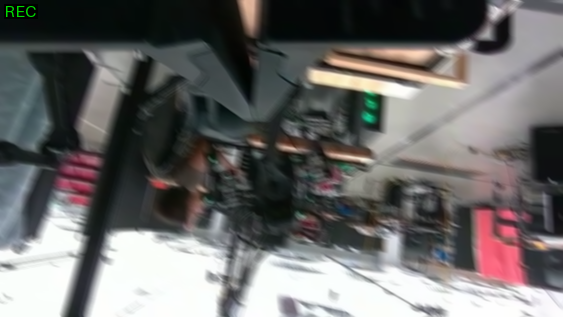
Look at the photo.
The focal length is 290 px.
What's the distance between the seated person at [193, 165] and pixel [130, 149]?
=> Measured in 3D, the distance from the seated person at [193, 165] to pixel [130, 149] is 1.34 m.
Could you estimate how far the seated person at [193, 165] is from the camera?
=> Seen from the camera, the seated person at [193, 165] lies at a depth of 2.02 m.
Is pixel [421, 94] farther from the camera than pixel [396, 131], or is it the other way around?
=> In terms of distance to the camera, between pixel [421, 94] and pixel [396, 131] the larger belongs to pixel [396, 131].
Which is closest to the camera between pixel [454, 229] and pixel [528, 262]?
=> The nearer to the camera, of pixel [454, 229] and pixel [528, 262], is pixel [528, 262].
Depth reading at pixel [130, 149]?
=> The camera is separated from pixel [130, 149] by 0.70 m.
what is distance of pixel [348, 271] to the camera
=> From the viewpoint of this photo, pixel [348, 271] is 5.15 m away.
